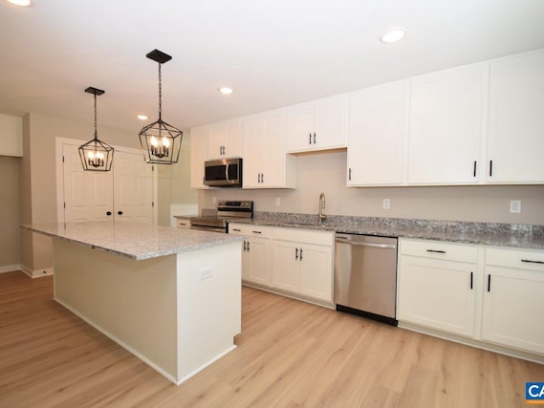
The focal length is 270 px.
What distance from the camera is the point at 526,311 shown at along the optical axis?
197cm

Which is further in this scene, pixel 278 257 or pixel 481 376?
pixel 278 257

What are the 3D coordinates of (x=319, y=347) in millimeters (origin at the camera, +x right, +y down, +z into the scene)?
(397, 1188, 2206)

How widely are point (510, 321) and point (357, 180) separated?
1.72 meters

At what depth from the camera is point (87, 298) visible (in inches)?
103

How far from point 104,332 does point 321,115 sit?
314cm

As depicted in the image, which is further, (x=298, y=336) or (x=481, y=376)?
(x=298, y=336)

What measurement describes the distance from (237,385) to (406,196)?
2.43m

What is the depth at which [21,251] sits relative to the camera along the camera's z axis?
441 centimetres

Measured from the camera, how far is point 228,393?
1688 millimetres

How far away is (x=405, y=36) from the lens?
1936 millimetres

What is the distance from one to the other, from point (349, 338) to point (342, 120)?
2233 millimetres

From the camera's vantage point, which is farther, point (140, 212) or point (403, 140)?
point (140, 212)

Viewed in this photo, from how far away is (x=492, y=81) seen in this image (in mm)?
2244

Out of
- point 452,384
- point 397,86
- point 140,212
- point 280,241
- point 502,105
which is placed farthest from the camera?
point 140,212

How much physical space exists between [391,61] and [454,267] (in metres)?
1.83

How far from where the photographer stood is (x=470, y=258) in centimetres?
215

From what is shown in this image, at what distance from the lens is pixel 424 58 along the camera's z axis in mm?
2245

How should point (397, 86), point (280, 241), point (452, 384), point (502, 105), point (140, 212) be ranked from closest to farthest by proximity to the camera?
1. point (452, 384)
2. point (502, 105)
3. point (397, 86)
4. point (280, 241)
5. point (140, 212)

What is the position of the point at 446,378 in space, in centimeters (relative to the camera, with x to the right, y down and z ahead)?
(121, 121, 183)

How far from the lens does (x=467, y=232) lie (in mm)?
2562

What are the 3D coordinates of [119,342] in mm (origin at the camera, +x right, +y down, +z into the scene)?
(-1271, 1160, 2231)

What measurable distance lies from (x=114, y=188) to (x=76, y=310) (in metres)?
2.64
